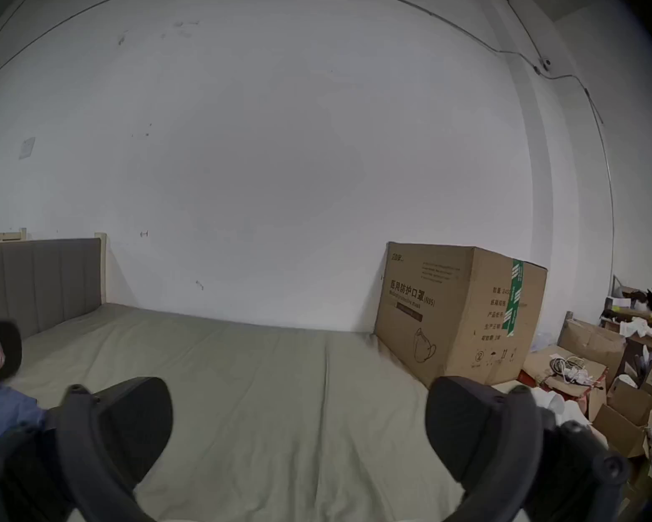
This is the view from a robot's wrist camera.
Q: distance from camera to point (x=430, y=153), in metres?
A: 1.201 m
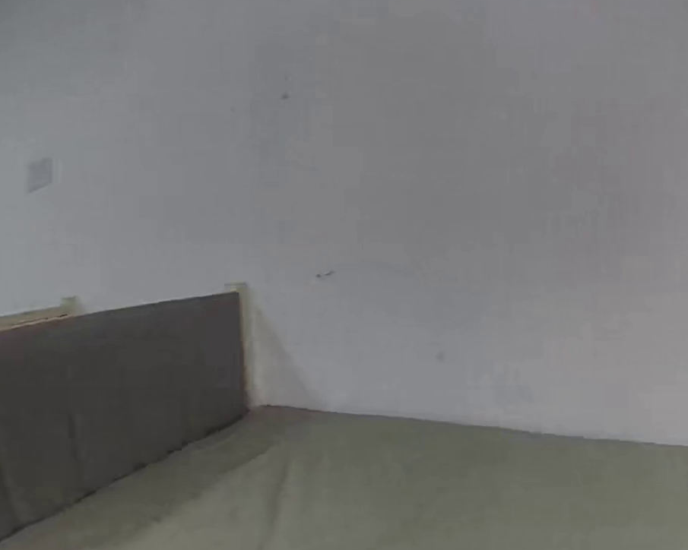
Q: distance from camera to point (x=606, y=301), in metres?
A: 0.949 m
